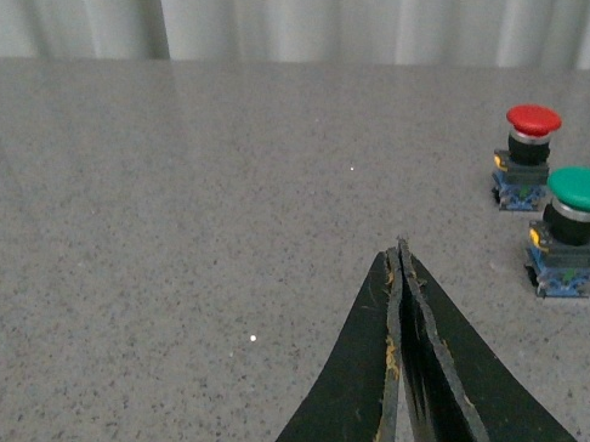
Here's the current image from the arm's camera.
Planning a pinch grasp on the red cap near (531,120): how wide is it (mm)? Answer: approx. 36 mm
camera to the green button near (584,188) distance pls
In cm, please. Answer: approx. 26.5 cm
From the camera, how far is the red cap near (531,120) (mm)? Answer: approx. 343 mm
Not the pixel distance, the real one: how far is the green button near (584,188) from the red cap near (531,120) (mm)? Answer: approx. 89 mm
